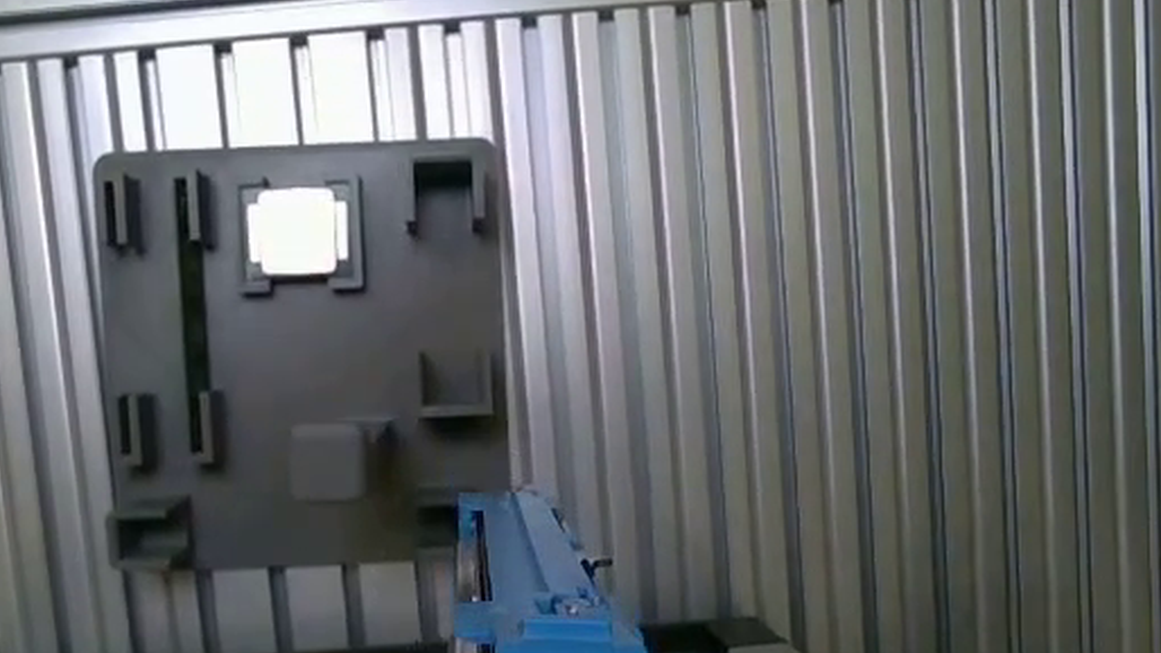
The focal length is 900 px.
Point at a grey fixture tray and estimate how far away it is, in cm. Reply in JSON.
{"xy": [299, 362], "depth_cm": 45.7}
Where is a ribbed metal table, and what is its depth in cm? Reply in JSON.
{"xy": [861, 331], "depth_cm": 46.7}
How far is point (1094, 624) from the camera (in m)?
0.480
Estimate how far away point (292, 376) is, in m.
0.458
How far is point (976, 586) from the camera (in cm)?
47.6
